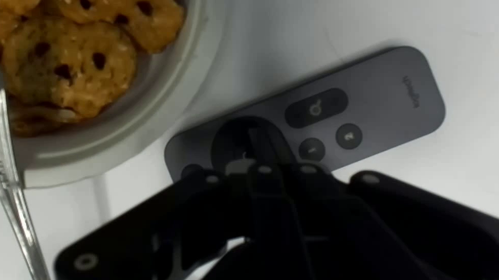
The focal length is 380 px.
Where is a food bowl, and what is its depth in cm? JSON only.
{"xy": [191, 78], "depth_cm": 13.8}
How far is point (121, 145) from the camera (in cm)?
13.9
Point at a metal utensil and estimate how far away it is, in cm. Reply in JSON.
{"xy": [0, 149], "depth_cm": 13.5}
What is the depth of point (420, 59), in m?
0.187
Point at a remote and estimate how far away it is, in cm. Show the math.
Location: (384, 101)
Edge pixels: (173, 181), (435, 80)
Span in the image = sqrt((435 - 173)^2 + (181 - 80)^2) = 281 px
True span ≈ 14.1 cm
Distance = focal length * true span / span in the image = 380 * 14.1 / 281 = 19.1 cm
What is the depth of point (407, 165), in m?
0.195
